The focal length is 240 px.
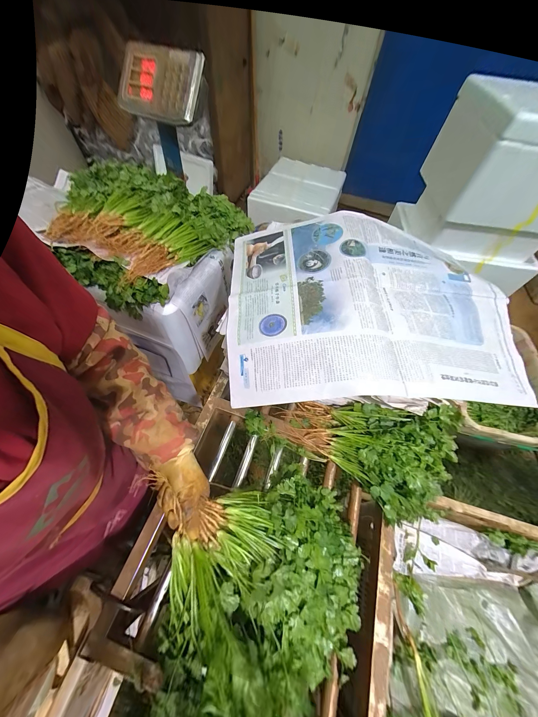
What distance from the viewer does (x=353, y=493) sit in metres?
0.496

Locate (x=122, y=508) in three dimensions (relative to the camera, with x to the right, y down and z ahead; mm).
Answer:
(-311, 318, 510)

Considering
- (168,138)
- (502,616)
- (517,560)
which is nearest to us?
(502,616)

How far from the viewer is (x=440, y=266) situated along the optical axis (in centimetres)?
47.5

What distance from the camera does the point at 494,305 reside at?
1.537 ft

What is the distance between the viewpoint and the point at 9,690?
1.036 ft

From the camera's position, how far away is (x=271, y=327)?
0.390 m

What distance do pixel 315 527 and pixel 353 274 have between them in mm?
433

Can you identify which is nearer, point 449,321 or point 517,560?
point 449,321

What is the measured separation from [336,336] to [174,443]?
0.957 ft

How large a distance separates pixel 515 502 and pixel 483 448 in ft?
0.905

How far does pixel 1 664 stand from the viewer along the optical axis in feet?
1.027

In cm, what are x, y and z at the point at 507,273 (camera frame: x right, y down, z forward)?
(124.4, -44.3, 125.3)

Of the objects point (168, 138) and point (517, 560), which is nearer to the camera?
point (517, 560)

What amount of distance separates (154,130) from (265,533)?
2764 millimetres

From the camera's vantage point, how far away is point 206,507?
37.2 centimetres

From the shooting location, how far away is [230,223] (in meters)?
0.671

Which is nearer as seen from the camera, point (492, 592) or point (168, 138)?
point (492, 592)

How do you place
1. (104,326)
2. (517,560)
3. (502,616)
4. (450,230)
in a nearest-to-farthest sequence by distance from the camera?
(104,326)
(502,616)
(517,560)
(450,230)

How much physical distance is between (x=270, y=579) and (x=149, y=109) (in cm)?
114.0

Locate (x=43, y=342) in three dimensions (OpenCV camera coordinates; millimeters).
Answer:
(-202, -14, 215)

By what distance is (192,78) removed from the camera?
0.664 m

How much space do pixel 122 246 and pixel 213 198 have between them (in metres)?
0.318
